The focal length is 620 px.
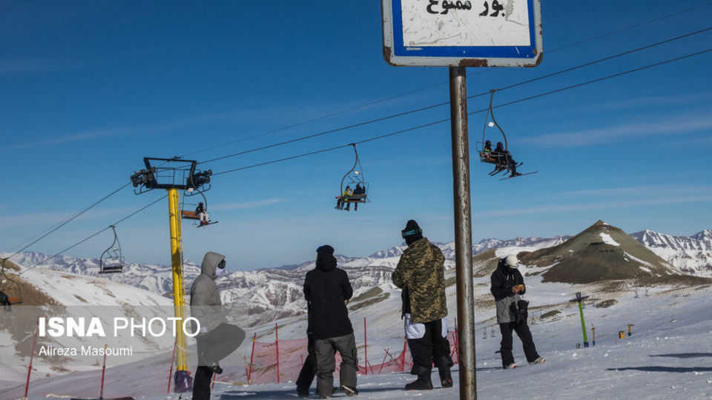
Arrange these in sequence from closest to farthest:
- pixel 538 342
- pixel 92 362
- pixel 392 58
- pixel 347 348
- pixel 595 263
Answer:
pixel 392 58
pixel 347 348
pixel 538 342
pixel 595 263
pixel 92 362

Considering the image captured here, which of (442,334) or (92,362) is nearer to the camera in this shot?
(442,334)

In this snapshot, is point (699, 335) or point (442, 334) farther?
point (699, 335)

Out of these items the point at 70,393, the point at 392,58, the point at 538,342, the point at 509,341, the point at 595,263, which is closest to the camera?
the point at 392,58

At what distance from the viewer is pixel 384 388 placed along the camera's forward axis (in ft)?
28.1

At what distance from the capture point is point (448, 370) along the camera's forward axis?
802 centimetres

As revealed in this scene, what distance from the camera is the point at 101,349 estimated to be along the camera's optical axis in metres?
79.5

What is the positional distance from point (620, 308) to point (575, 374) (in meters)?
26.1

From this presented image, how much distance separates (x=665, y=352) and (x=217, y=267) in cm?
645

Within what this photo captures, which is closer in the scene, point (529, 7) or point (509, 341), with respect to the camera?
point (529, 7)

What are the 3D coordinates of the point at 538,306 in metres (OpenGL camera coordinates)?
(12.06, -7.05, -40.97)

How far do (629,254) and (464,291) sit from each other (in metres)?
68.8

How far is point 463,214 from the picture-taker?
311 cm

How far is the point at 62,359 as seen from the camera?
217 feet

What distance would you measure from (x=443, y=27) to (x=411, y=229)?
5015mm

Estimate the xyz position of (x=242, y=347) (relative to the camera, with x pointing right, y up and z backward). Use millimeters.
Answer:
(-7680, -10047, -42000)

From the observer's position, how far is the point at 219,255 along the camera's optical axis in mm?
7281

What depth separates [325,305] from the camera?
783 centimetres

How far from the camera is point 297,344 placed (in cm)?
4188

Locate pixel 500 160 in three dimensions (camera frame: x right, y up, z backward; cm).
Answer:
(443, 121, -1889)

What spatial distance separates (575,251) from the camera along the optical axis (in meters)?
70.3

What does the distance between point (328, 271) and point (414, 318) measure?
48.9 inches

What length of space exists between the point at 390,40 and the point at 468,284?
1.30 m
